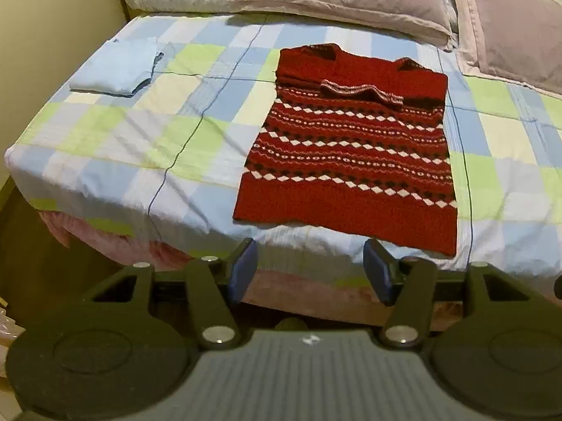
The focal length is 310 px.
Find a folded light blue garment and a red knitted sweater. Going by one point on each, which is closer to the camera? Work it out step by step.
Folded light blue garment: pixel (116, 70), depth ≈ 72.9 cm
Red knitted sweater: pixel (350, 154), depth ≈ 59.0 cm
Compare the depths: 59.0 < 72.9
Closer: red knitted sweater
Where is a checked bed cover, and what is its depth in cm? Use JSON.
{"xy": [150, 137], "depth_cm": 61.7}
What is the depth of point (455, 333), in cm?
5.7
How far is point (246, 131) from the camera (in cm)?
63.8
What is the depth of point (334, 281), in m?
0.516
